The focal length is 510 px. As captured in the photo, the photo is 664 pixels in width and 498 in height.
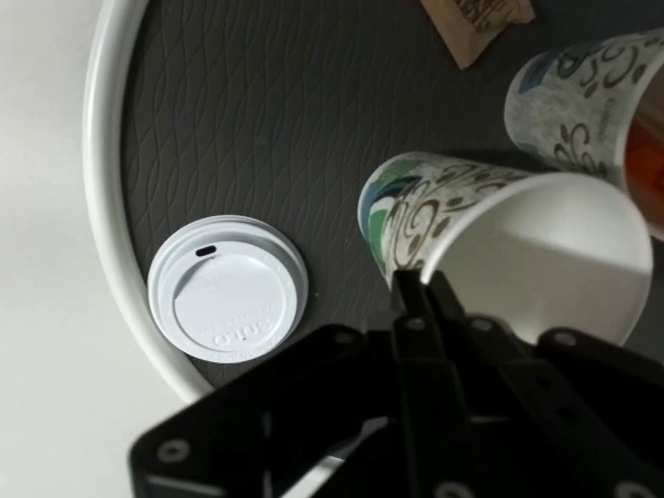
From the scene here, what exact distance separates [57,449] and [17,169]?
194 mm

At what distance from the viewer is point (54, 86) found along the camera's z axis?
262 millimetres

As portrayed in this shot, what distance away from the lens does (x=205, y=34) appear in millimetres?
253

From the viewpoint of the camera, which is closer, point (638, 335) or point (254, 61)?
point (254, 61)

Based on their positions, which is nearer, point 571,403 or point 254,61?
point 571,403

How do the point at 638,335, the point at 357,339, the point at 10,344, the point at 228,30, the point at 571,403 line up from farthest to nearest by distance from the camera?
the point at 638,335, the point at 10,344, the point at 228,30, the point at 357,339, the point at 571,403

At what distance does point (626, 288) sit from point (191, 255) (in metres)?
0.204

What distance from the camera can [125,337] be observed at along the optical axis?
322mm

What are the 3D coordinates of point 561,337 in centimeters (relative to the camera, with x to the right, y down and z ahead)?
(5.5, 2.1, 12.2)

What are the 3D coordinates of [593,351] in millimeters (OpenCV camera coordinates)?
(59, 23, 116)

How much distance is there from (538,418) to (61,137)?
0.274 m

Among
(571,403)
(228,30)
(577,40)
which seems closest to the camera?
(571,403)

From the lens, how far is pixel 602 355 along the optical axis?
11.5cm

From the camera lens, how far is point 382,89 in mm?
277

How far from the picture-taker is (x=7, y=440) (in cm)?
33.5

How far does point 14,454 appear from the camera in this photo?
0.339 metres

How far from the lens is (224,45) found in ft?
0.841

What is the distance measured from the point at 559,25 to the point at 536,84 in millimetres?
54

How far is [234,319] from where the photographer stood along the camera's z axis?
29.1 cm

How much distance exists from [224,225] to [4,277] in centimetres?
13.6

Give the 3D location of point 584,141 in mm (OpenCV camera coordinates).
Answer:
(104, -44, 210)

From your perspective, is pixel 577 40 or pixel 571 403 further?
pixel 577 40

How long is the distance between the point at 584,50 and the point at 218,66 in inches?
6.93
